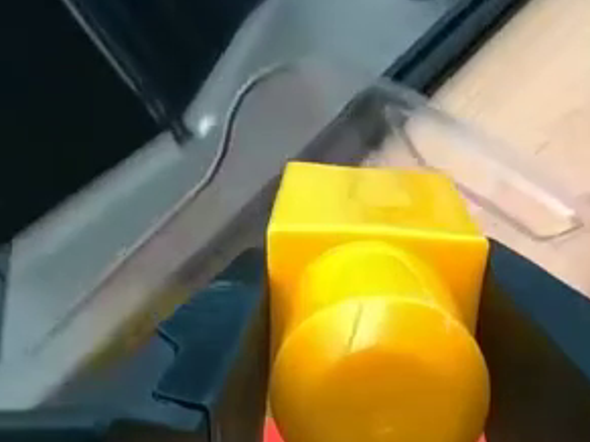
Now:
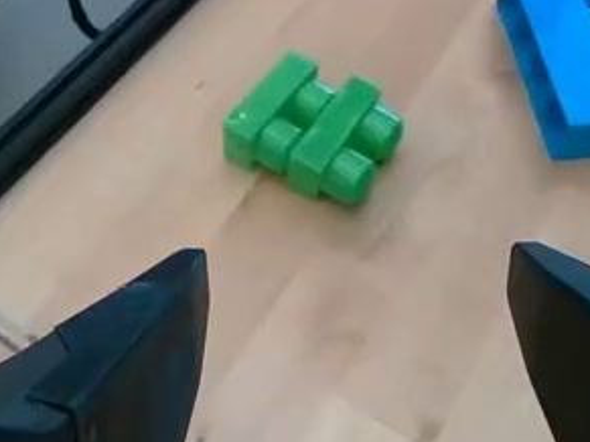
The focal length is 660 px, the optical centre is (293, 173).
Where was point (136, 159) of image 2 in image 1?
[575, 65]
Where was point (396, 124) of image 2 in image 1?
out of view
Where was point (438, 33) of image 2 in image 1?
out of view
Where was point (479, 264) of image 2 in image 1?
out of view
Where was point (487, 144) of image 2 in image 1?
out of view
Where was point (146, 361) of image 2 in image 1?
on the gripper
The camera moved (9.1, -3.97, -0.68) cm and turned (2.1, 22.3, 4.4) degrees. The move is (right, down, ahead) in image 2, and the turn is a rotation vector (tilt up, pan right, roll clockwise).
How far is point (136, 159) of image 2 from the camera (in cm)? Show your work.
In image 1: (575, 65)
Lens distortion: small
Without the rotation = (575, 65) rotated by (-2.1, -22.3, -4.4) degrees = (295, 87)
Shift in x = 295 - 136 = 159 px
Pixels from centre = 295 - 293 = 2 px
Depth = (focal length * move right - pixels from centre * move ahead) / shift = (660 * 9.1 - 2 * (-0.68)) / 159 = (6006 - (-1.36)) / 159 = 6007.36 / 159 = 37.8 cm
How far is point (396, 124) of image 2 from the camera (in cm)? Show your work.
In image 1: out of view, so can't triangulate
Depth ≈ 35.0 cm
